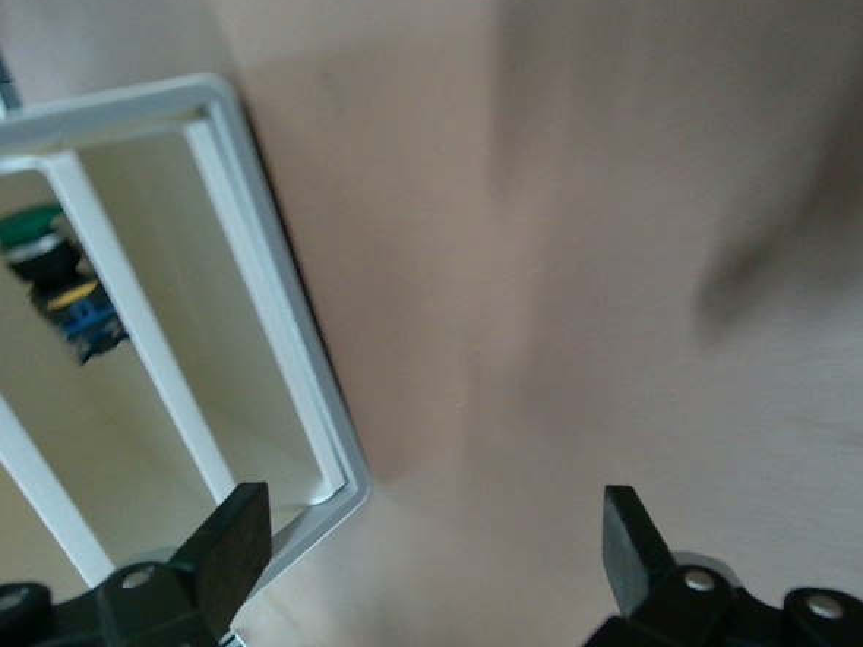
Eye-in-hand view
What move in the plane perpendicular to the gripper's axis makes the tool tip face the green-capped button at 37,245 head-on (centimetres)? Answer: 20.2 left and 8.0 up
Question for the scene: gripper goes 5 cm ahead in its facing direction — is the green-capped button at 37,245 still beyond it? Reply YES or NO. Answer: YES
